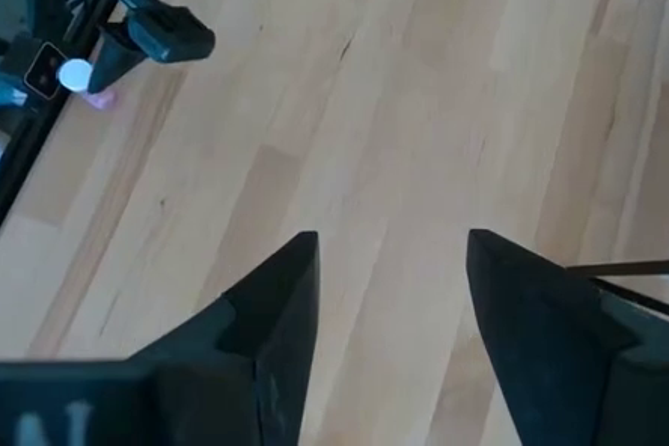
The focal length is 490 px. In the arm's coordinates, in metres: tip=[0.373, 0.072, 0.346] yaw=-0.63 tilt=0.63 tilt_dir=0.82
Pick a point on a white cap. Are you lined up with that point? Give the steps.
White cap: pixel (74, 71)
Spot straight below the gripper: (326, 292)
Offset right in the picture ~ -0.220 m
Offset up in the picture ~ 0.178 m
Picture right, in the arm's axes = (cos(yaw), sin(yaw)) = (cos(-0.63), sin(-0.63)) = (0.808, -0.589)
Picture up, in the arm's axes = (-sin(yaw), cos(yaw)) = (0.589, 0.808)
Move = offset right * picture right + offset up * picture up = -0.220 * (0.808, -0.589) + 0.178 * (0.589, 0.808) = (-0.073, 0.273) m
Target = tip + move = (0.373, 0.072) + (-0.073, 0.273) = (0.300, 0.345) m
Length of the move = sqrt((-0.073)**2 + 0.273**2) = 0.283 m
Lined up (within 0.02 m)? 0.283 >= 0.02, so no
